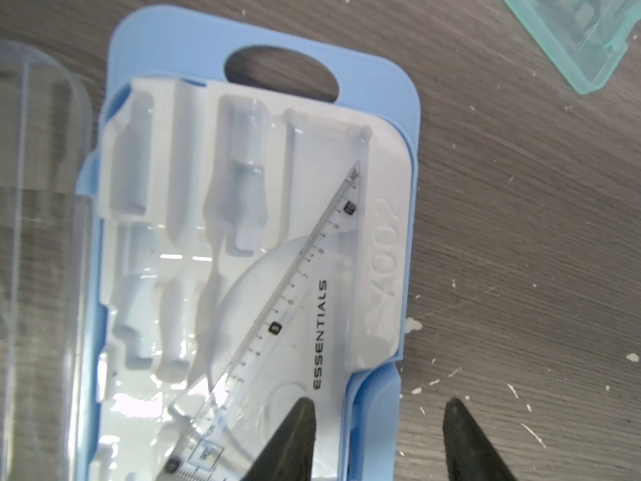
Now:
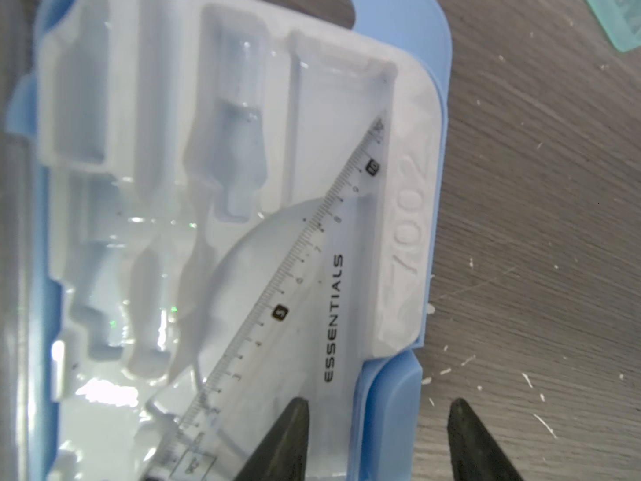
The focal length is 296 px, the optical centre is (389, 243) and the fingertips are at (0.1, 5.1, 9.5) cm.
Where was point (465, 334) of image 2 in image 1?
[451, 348]
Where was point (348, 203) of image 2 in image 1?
[329, 238]
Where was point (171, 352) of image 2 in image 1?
[190, 362]
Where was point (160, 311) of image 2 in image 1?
[182, 329]
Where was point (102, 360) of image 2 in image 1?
[135, 369]
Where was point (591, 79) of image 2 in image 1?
[556, 119]
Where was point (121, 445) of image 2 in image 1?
[147, 441]
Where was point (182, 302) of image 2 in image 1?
[199, 321]
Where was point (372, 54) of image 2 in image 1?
[350, 121]
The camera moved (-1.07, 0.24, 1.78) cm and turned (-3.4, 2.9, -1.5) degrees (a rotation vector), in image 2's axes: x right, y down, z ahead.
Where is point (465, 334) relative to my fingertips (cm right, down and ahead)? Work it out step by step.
Match in image 1: (451, 348)
Lens distortion: small
Corrected for the turn = (451, 348) rotated by (3.4, -2.9, 1.5) degrees = (432, 329)
Shift in x = 432 − 465 = -33 px
Pixels from centre = 432 − 389 = 43 px
Depth = (focal length × move right − pixels from centre × move ahead) / shift = (296 × (-1.07) − 43 × 1.78) / (-33) = (-316.72 − 76.54) / (-33) = -393.26 / (-33) = 11.9 cm
Right of the camera ≈ 3.1 cm
Down from the camera ≈ 3.4 cm
Offset = (right, down, depth) − fingertips = (3.1, 3.4, 11.9) − (0.1, 5.1, 9.5) = (3.0, -1.7, 2.4) cm
Between the fingers? no
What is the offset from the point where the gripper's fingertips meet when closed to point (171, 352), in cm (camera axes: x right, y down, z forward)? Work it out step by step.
Match in image 1: (190, 362)
Lens distortion: small, but non-square pixels can throw off triangulation
Depth by eye ≈ 7.8 cm
Right of the camera ≈ -5.7 cm
Down from the camera ≈ 2.7 cm
Offset = (right, down, depth) − fingertips = (-5.7, 2.7, 7.8) − (0.1, 5.1, 9.5) = (-5.8, -2.4, -1.7) cm
Between the fingers? no
